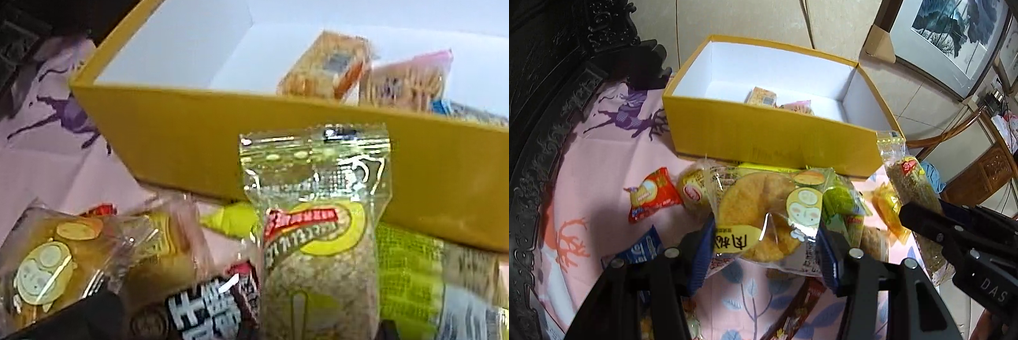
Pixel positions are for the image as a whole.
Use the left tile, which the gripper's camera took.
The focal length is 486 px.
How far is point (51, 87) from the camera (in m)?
0.500
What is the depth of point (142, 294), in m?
0.284
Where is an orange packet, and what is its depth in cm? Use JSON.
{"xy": [326, 66], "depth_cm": 38.0}
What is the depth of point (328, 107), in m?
0.222
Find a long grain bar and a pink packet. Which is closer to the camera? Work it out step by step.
Long grain bar: pixel (318, 330), depth: about 11.2 cm
Pink packet: pixel (405, 81), depth: about 35.1 cm
Depths: 11.2 < 35.1
Closer: long grain bar
